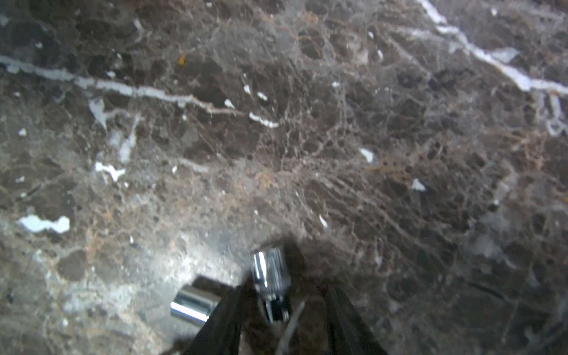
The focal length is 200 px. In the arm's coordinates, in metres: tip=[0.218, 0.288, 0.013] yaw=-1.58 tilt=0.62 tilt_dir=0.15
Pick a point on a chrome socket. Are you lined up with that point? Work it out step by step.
Chrome socket: at (270, 272)
Going straight down, the gripper lands at: (282, 295)
Offset right in the picture ≈ -0.005 m
Offset up in the picture ≈ 0.012 m
Picture right, in the arm's axes = (cos(yaw), sin(yaw)) = (cos(-1.58), sin(-1.58)) = (-0.009, -1.000)
Picture up, in the arm's axes = (-sin(yaw), cos(yaw)) = (1.000, -0.009)
Move = offset right × picture right + offset up × picture up = -0.005 × (-0.009, -1.000) + 0.012 × (1.000, -0.009) = (0.012, 0.005) m
Target = tip + move = (0.218, 0.288) + (0.012, 0.005) = (0.230, 0.293) m
Distance to move = √(0.012² + 0.005²) = 0.013 m
Lined up (within 0.02 m)? 0.013 < 0.02, so yes
